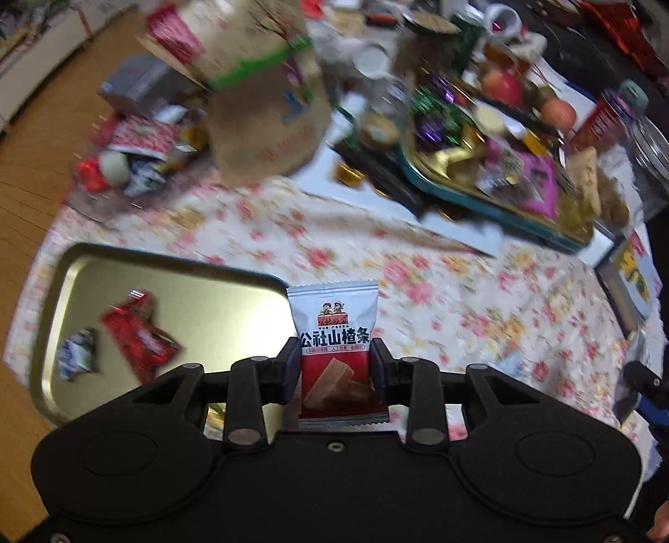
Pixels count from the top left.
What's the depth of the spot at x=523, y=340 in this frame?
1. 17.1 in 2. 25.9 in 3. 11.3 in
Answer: 3.
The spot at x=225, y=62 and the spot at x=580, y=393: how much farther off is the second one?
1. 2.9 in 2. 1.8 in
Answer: 2.
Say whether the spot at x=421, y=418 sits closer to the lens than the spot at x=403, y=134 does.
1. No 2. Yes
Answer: 2.
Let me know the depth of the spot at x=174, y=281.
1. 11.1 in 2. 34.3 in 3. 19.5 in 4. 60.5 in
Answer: 1.
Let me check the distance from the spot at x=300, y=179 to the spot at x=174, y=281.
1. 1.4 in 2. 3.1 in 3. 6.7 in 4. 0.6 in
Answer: 3.
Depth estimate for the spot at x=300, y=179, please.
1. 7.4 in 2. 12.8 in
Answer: 2.
